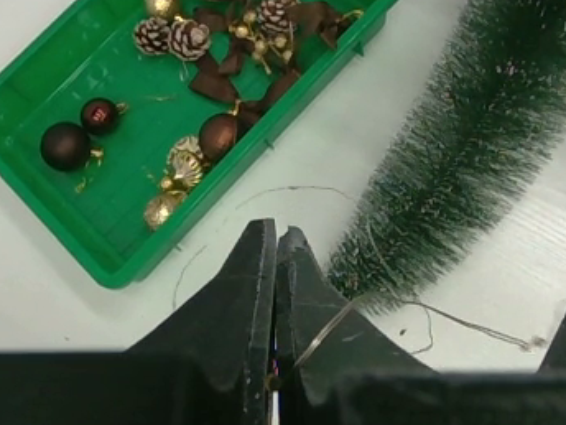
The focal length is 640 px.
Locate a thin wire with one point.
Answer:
[331, 323]

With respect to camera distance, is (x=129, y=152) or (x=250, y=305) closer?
(x=250, y=305)

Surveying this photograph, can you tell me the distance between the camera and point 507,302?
52.8 centimetres

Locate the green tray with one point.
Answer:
(12,149)

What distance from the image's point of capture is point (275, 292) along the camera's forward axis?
104 millimetres

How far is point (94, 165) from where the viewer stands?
2.043ft

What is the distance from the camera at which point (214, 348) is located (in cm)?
8.1

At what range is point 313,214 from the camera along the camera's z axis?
575 mm

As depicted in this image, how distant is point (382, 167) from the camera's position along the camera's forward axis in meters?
0.569

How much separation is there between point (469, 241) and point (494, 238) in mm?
21

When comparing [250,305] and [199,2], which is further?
[199,2]

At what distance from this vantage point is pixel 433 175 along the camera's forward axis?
517mm

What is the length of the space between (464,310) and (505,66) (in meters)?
0.202

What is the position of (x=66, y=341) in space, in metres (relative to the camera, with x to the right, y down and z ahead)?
(-0.194, 0.115, 0.581)

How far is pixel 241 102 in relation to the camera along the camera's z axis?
1.989 ft

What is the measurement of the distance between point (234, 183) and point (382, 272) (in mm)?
163

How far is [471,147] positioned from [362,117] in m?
0.115

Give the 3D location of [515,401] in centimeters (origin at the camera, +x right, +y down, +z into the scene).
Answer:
(1.2, 1.0, 3.4)

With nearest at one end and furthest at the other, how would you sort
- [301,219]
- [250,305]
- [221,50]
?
[250,305] < [301,219] < [221,50]
